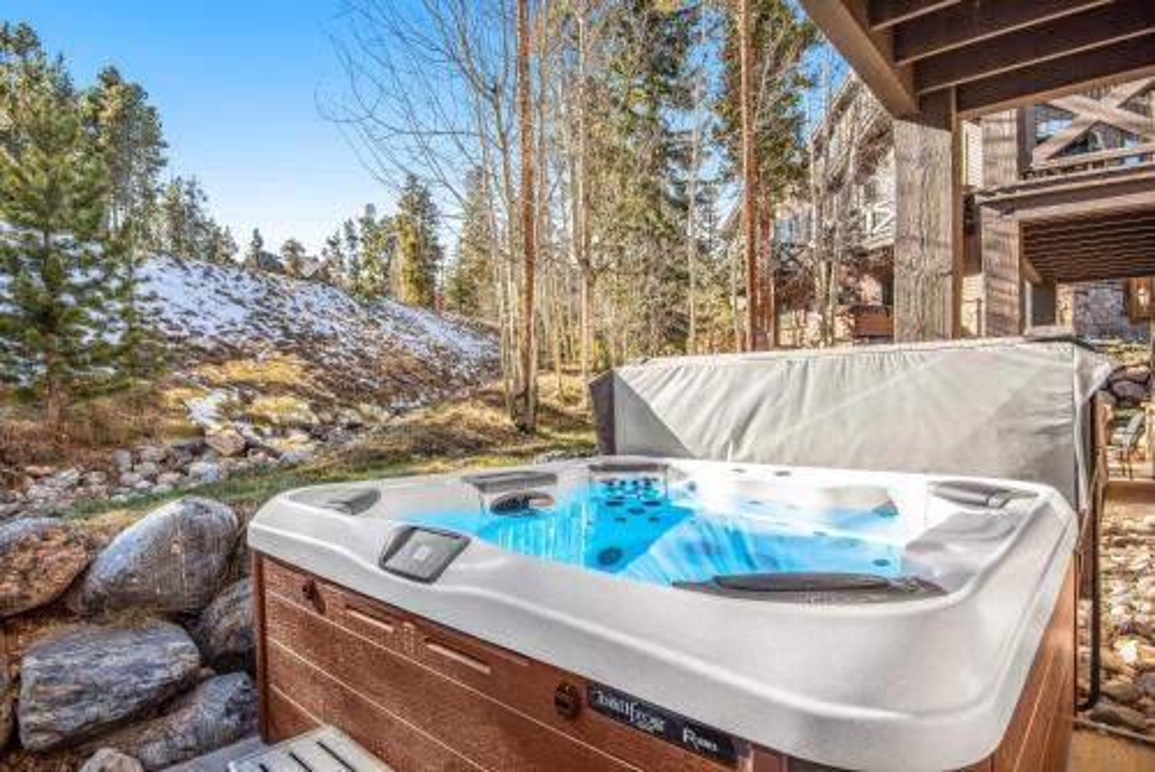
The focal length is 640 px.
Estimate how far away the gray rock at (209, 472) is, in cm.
521.7
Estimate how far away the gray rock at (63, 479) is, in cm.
488.3
